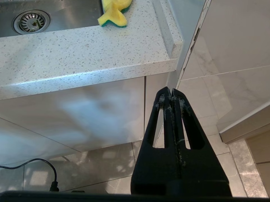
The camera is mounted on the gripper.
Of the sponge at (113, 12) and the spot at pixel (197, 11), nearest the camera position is the spot at pixel (197, 11).
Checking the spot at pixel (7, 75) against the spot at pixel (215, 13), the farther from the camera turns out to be the spot at pixel (7, 75).
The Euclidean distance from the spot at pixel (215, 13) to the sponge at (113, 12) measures 18.4 centimetres.
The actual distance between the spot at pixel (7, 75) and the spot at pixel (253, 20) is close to 36.5 centimetres.
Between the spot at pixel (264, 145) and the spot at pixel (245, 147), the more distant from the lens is the spot at pixel (245, 147).
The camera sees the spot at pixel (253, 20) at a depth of 21.9 centimetres.
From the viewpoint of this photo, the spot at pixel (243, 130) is 78.9 centimetres away.
